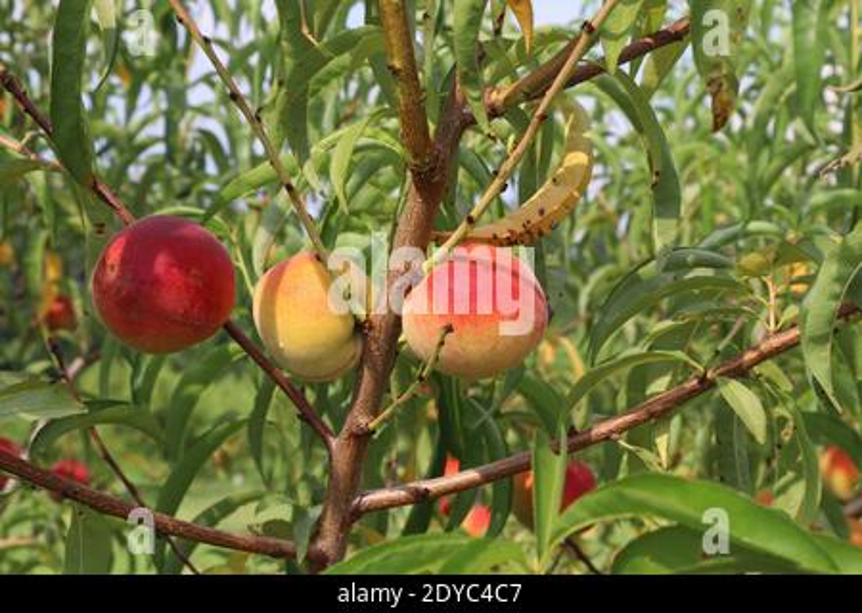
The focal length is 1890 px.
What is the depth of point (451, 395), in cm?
105.8
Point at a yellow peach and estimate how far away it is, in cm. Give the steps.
Position in the image: (305, 320)
Edge pixels: (276, 265), (336, 378)
Size in pixels = √((336 − 276)² + (378 − 265)²) = 128 px
Physical size ≈ 6.3 cm
Depth = focal length × physical size ÷ size in pixels = 1890 × 6.3 ÷ 128 = 93.0 cm
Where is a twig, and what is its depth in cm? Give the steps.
Position in the image: (106, 451)
Edge pixels: (46, 338), (194, 573)
Size in pixels = √((194 − 46)² + (573 − 338)²) = 278 px
Physical size ≈ 16.4 cm
Depth = focal length × physical size ÷ size in pixels = 1890 × 16.4 ÷ 278 = 111.5 cm
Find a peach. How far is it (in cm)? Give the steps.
Position in the image: (163, 284)
Edge pixels: (92, 295), (232, 272)
Size in pixels = √((232 − 92)² + (295 − 272)²) = 142 px
Physical size ≈ 7.0 cm
Depth = focal length × physical size ÷ size in pixels = 1890 × 7.0 ÷ 142 = 93.2 cm
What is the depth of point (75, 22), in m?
0.873
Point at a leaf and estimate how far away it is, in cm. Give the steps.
Position in the image: (690, 516)
Edge pixels: (579, 500), (859, 554)
Size in pixels = √((859 − 579)² + (554 − 500)²) = 285 px
Physical size ≈ 10.3 cm
Depth = focal length × physical size ÷ size in pixels = 1890 × 10.3 ÷ 285 = 68.3 cm
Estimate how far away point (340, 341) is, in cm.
92.5
